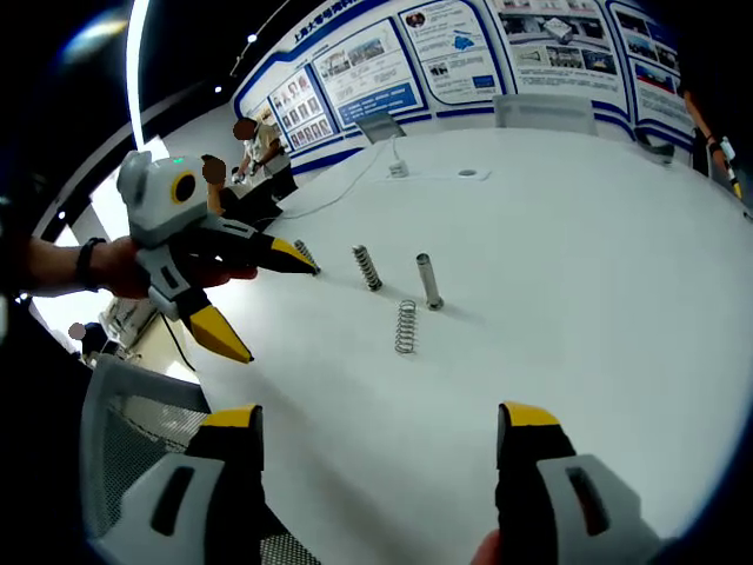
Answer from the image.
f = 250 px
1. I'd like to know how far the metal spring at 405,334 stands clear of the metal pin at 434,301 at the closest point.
13 mm
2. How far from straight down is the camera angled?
53°
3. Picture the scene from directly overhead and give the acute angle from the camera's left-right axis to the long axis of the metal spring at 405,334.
82°
